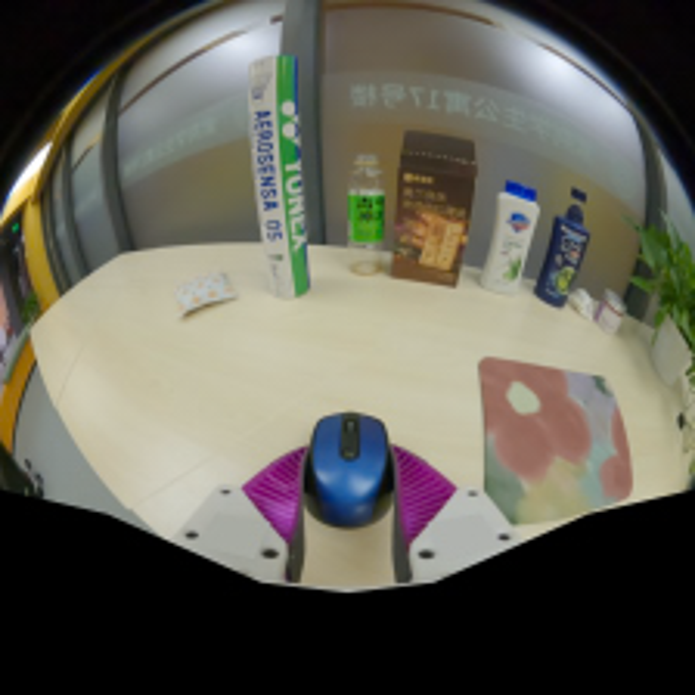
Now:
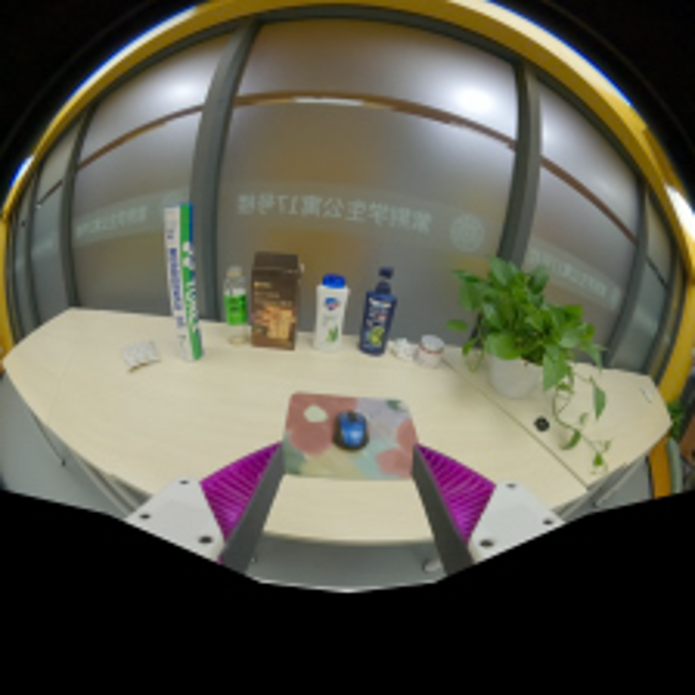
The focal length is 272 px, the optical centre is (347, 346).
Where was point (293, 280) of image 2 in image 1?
[468, 177]
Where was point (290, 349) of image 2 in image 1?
[450, 285]
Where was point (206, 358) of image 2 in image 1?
[315, 294]
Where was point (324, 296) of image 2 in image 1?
[508, 209]
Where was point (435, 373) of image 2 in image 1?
[617, 342]
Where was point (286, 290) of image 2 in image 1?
[457, 191]
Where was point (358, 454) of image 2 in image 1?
[583, 469]
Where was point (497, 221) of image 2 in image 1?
[643, 175]
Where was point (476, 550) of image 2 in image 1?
on the gripper
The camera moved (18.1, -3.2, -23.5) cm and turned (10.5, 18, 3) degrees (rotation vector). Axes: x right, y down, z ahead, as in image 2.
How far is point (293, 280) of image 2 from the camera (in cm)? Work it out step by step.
Same point in image 1: (468, 177)
Lens distortion: too large to triangulate
Estimated depth ≈ 61.9 cm
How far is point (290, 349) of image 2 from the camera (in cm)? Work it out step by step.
Same point in image 1: (450, 285)
Lens distortion: too large to triangulate
Estimated depth ≈ 71.5 cm
